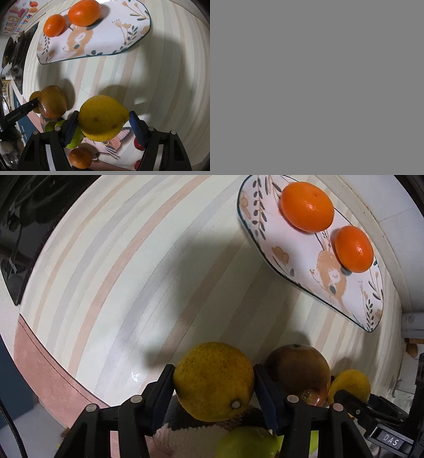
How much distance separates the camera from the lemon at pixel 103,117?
The camera's distance to the lemon at pixel 103,117 comes out to 7.9 centimeters.

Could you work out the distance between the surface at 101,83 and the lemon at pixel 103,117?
The segment joining the surface at 101,83 and the lemon at pixel 103,117 has a length of 7.0 centimeters.

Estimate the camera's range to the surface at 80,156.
In camera coordinates, the surface at 80,156 has a depth of 12.0 centimeters.

